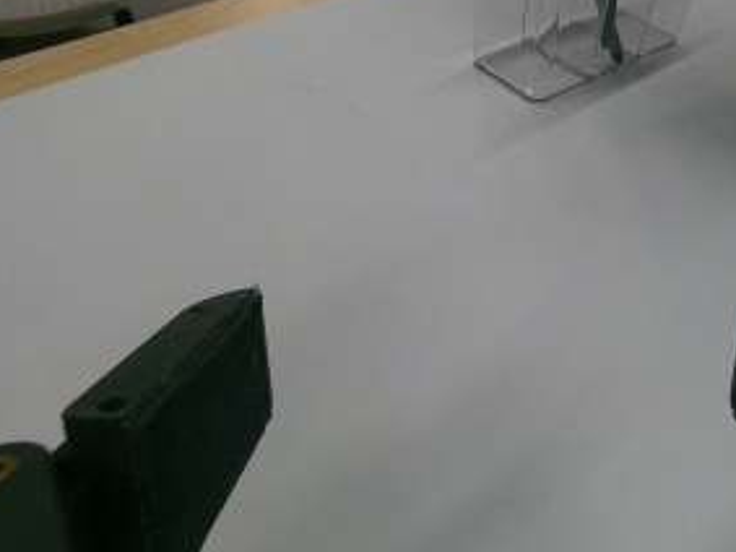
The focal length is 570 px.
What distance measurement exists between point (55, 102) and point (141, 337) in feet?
0.620

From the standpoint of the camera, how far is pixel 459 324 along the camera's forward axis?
216mm

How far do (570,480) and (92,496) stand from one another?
14.6 cm

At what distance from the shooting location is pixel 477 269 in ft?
0.764

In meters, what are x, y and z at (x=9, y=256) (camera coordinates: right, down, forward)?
(-0.153, -0.008, 0.265)

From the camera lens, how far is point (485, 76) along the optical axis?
32.8cm

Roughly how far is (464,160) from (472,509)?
0.171 m

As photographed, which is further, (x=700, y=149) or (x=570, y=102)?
(x=570, y=102)

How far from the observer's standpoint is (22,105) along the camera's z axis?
0.343m

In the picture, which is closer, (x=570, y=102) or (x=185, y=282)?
(x=185, y=282)

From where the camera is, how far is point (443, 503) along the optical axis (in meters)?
0.172

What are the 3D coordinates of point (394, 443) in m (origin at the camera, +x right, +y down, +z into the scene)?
(0.009, 0.056, 0.188)

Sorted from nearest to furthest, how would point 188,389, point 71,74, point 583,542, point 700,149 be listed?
point 188,389
point 583,542
point 700,149
point 71,74

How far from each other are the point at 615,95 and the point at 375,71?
140 millimetres

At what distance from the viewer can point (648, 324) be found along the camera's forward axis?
0.674ft

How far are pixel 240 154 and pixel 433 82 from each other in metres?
0.118

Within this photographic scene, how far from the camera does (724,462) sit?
16.8 cm

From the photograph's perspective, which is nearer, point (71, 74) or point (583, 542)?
point (583, 542)

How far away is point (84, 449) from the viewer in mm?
67

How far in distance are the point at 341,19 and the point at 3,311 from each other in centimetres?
26.8

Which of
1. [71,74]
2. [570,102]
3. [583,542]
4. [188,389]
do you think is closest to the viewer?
[188,389]

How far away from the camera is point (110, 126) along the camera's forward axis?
32.5 centimetres

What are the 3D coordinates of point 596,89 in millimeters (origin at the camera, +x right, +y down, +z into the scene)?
(131, -107, 311)
